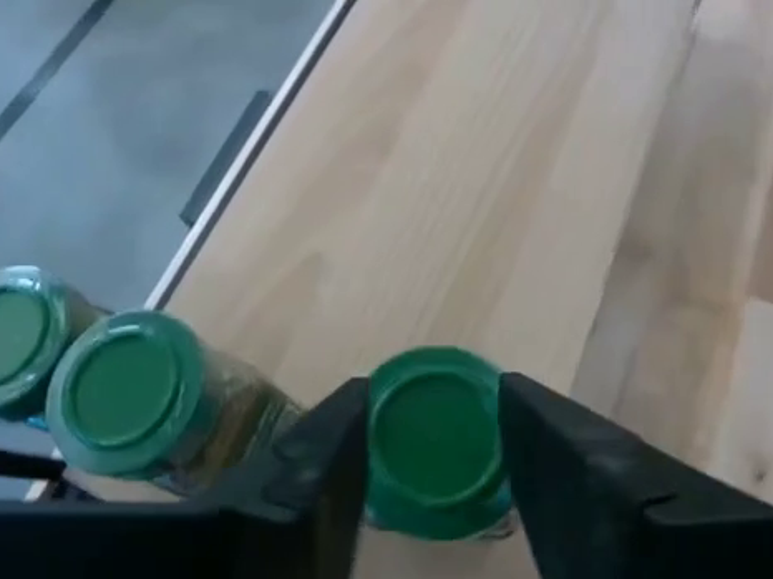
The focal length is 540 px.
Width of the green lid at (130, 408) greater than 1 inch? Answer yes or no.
Yes
